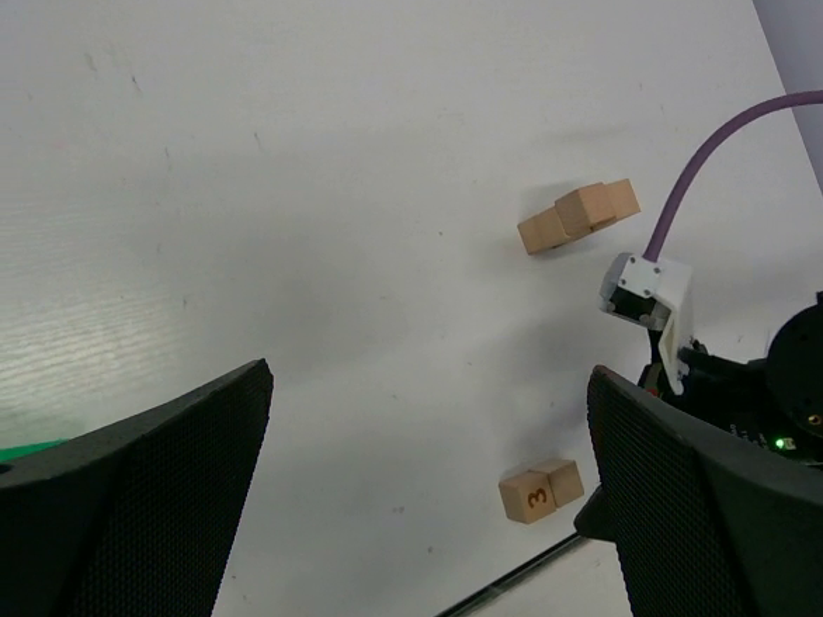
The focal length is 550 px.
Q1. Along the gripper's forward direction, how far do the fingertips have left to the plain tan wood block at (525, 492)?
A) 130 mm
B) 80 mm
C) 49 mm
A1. B

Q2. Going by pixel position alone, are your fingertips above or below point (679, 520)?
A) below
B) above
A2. B

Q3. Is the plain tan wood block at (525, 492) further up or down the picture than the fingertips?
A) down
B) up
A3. A

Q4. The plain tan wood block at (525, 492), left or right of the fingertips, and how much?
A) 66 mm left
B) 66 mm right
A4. B

